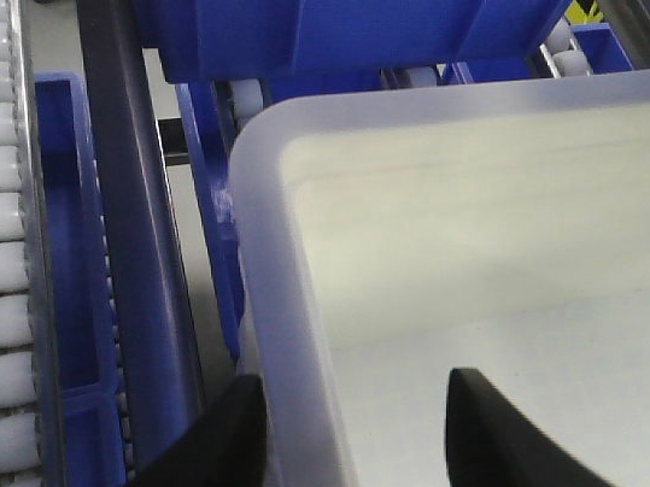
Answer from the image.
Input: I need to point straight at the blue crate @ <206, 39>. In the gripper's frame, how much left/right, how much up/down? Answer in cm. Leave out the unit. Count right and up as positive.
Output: (-9.8, 6.5)
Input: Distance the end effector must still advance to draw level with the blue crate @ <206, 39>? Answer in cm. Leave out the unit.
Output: 34.1
